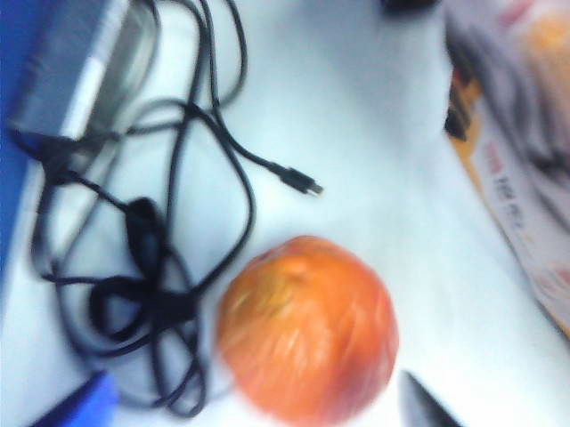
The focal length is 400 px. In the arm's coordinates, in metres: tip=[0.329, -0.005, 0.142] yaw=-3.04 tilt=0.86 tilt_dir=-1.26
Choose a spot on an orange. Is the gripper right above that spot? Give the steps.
Orange: at (307, 331)
Spot straight below the gripper: (294, 369)
Offset right in the image ≈ 0.005 m
Offset up in the image ≈ 0.013 m
Image right, in the arm's axes = (cos(yaw), sin(yaw)) = (cos(-3.04), sin(-3.04)) = (-0.995, -0.101)
Image up, in the arm's axes = (-sin(yaw), cos(yaw)) = (0.101, -0.995)
Move = offset right × image right + offset up × image up = 0.005 × (-0.995, -0.101) + 0.013 × (0.101, -0.995) = (-0.004, -0.013) m
Goal = tip + move = (0.329, -0.005) + (-0.004, -0.013) = (0.325, -0.018) m
Length of the move = √((-0.004)² + (-0.013)²) = 0.014 m
Lined up (within 0.02 m)? 0.014 < 0.02, so yes
